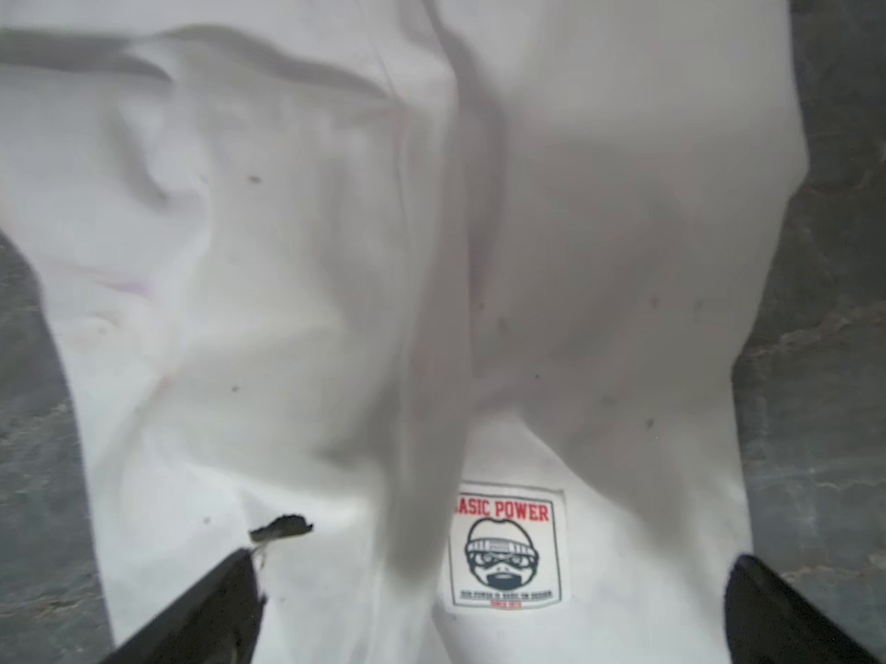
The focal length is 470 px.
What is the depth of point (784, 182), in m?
0.126
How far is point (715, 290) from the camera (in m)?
0.133
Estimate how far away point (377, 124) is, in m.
0.127
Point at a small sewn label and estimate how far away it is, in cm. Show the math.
Location: (507, 528)
Endpoints: (504, 610), (513, 486)
Apparent size = √((513 − 504)² + (610 − 486)²) = 124 px
Real size ≈ 4.2 cm
Depth = focal length × real size / apparent size = 470 × 4.2 / 124 = 15.9 cm
